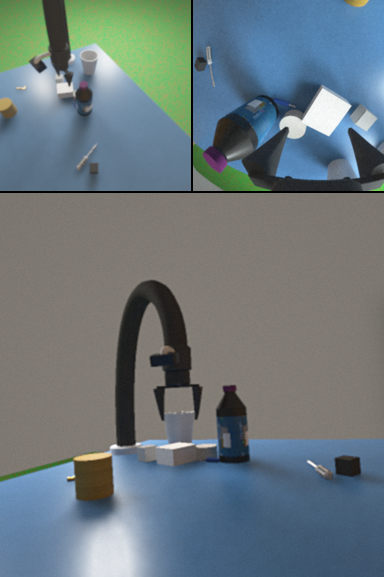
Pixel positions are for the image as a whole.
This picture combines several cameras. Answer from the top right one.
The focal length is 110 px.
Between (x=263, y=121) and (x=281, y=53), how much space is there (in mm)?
127

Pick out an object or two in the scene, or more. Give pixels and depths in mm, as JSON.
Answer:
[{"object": "block", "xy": [325, 111], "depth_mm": 178}, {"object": "cylinder", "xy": [294, 123], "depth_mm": 206}, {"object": "screwdriver", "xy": [210, 61], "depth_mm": 247}, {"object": "plug", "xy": [283, 102], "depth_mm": 222}, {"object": "cube", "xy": [363, 118], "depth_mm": 166}, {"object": "cup", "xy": [340, 170], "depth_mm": 200}]

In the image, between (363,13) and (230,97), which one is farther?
(230,97)

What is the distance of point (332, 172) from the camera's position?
0.678 ft

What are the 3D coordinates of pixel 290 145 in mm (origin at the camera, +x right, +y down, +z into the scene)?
(0, 120, 259)

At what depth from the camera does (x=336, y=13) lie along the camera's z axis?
0.530 ft

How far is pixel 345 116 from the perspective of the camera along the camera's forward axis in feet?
0.684

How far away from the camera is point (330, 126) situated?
7.21 inches

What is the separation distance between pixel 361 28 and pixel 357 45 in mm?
37

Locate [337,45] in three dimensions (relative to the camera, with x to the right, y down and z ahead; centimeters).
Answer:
(8.5, -9.3, 17.8)

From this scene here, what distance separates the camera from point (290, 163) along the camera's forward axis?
0.916 ft

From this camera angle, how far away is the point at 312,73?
0.204 meters

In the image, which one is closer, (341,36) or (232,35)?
(341,36)

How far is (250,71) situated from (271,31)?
0.093 metres

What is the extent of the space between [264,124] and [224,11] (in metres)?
0.306

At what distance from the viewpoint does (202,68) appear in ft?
0.854

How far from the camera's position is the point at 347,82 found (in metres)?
0.191
